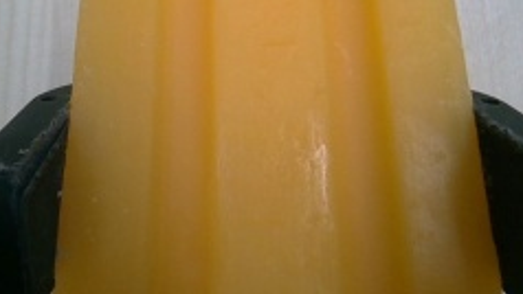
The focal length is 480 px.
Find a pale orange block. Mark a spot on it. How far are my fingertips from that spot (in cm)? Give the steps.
Where the fingertips would meet: at (263, 110), depth ≈ 11.2 cm
Pale orange block: at (275, 213), depth ≈ 7.3 cm
Forward = object depth - fingertip depth = 7.3 - 11.2 = -3.9 cm
Right of the fingertips ≈ -0.2 cm
Down from the fingertips ≈ 1.3 cm
Total distance = sqrt(forward^2 + right^2 + down^2) = sqrt((-3.9)^2 + (-0.2)^2 + 1.3^2) = 4.1 cm
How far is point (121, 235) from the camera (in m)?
0.073
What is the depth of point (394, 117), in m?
0.076
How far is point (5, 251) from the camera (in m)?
0.066
